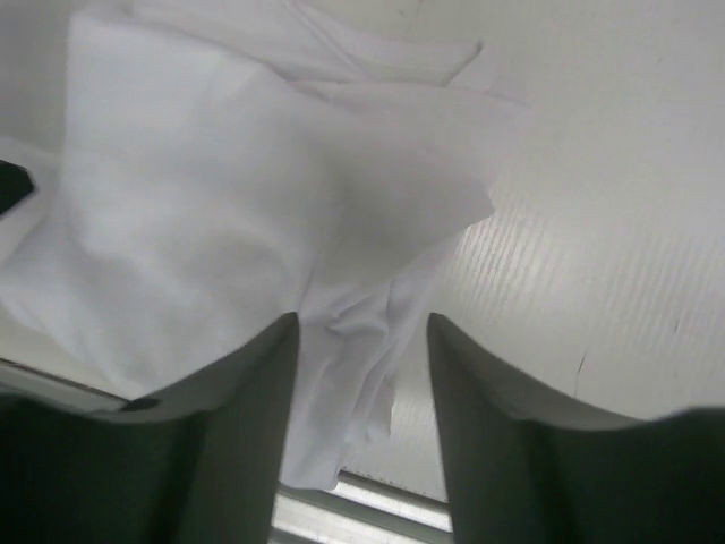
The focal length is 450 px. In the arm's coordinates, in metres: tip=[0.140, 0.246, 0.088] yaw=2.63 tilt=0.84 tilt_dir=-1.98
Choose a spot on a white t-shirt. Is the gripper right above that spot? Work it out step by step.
White t-shirt: pixel (227, 193)
Where the gripper would land: (379, 301)
Error right in the image ≈ -0.076 m
Error up in the image ≈ 0.053 m
Image right, in the arm's axes = (cos(yaw), sin(yaw)) = (cos(2.63), sin(2.63)) = (-0.872, 0.490)
Image up, in the arm's axes = (-sin(yaw), cos(yaw)) = (-0.490, -0.872)
Move = error right × image right + error up × image up = -0.076 × (-0.872, 0.490) + 0.053 × (-0.490, -0.872) = (0.040, -0.083) m
Goal = tip + move = (0.140, 0.246) + (0.040, -0.083) = (0.180, 0.163) m
Distance to move = √(0.040² + (-0.083)²) = 0.092 m
Lined up (within 0.02 m)? 0.092 ≥ 0.02, so no
